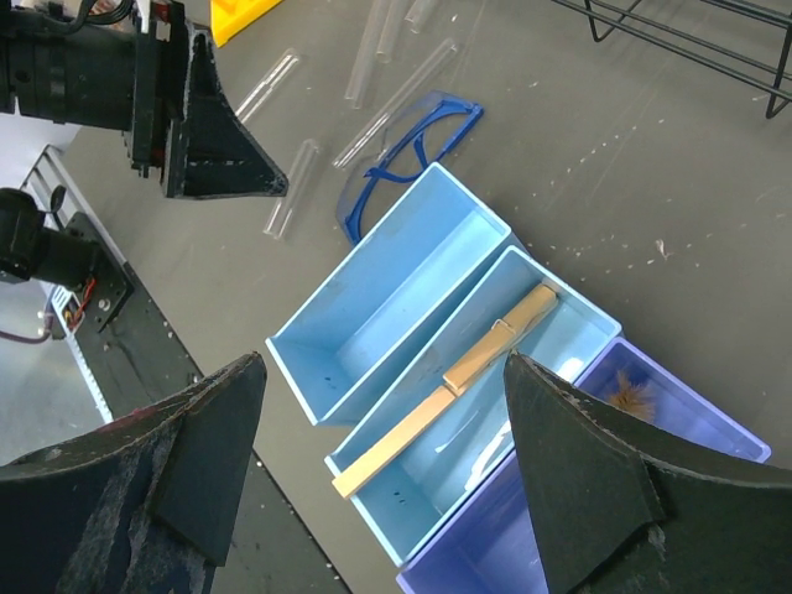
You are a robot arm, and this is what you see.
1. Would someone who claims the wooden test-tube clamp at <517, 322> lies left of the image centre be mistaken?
yes
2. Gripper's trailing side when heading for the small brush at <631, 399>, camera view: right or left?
left
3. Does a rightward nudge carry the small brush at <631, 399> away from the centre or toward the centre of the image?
away from the centre
